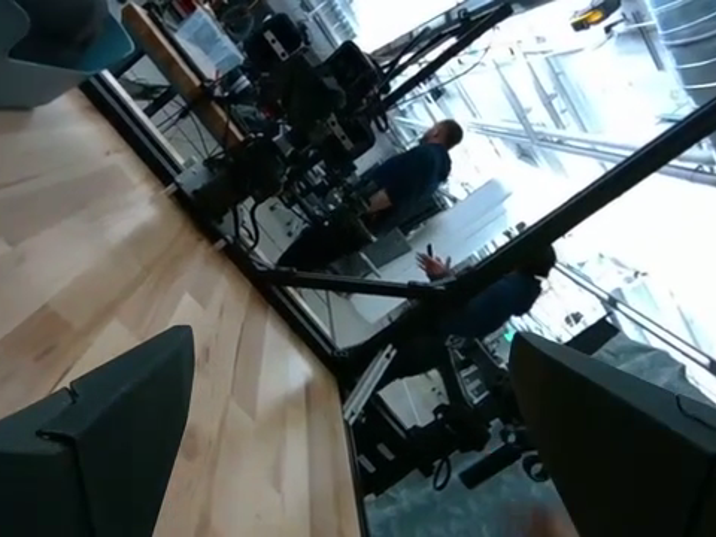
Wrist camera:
1. which one closer to camera, point column 243, row 148 or point column 488, row 158?
point column 243, row 148
2. For the log: distance between point column 61, row 360 and point column 33, row 336 in cm?
2.5 cm
3. Let me know the depth of point column 129, row 431. [cm]
7.3 cm
